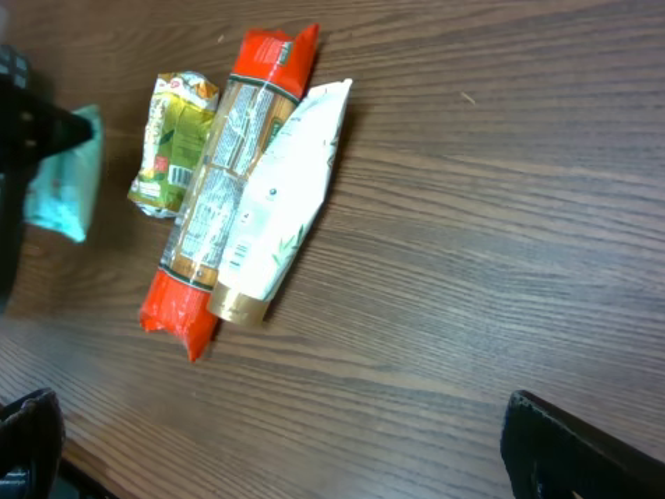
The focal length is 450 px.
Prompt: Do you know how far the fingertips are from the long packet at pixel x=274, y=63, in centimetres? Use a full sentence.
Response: From the end effector fingertips to the long packet at pixel x=274, y=63 it is 34.8 cm.

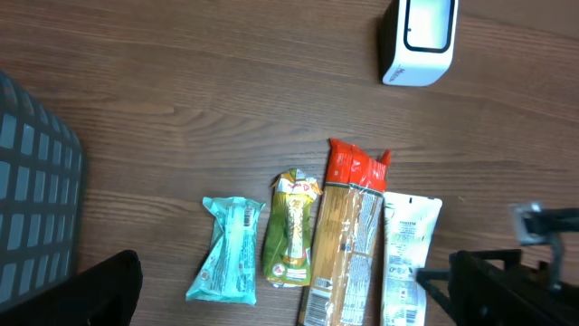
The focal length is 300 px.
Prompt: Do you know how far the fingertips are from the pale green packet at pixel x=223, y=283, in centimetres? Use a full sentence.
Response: From the end effector fingertips to the pale green packet at pixel x=223, y=283 it is 27.7 cm.

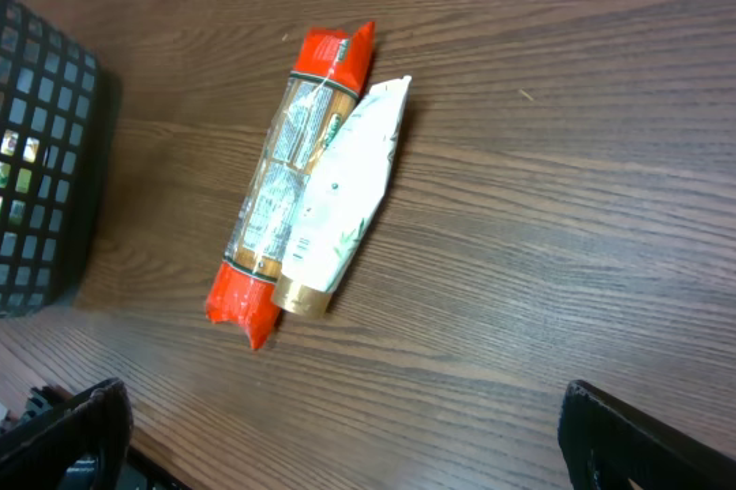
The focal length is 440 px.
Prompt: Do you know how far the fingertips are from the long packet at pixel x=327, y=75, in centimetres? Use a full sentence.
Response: From the end effector fingertips to the long packet at pixel x=327, y=75 it is 34.3 cm.

